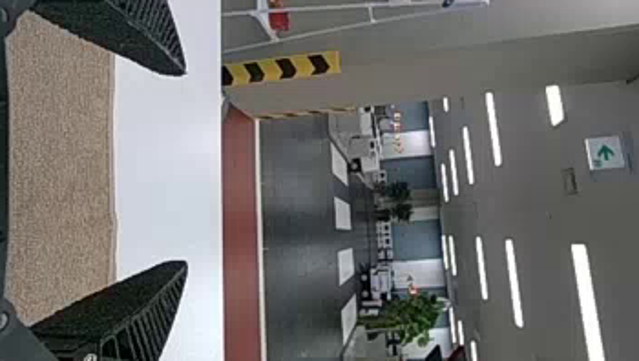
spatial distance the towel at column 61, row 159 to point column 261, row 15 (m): 1.82
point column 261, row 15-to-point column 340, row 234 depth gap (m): 5.27
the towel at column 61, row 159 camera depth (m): 0.29
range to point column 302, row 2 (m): 2.25
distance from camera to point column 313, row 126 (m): 5.65
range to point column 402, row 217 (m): 10.36
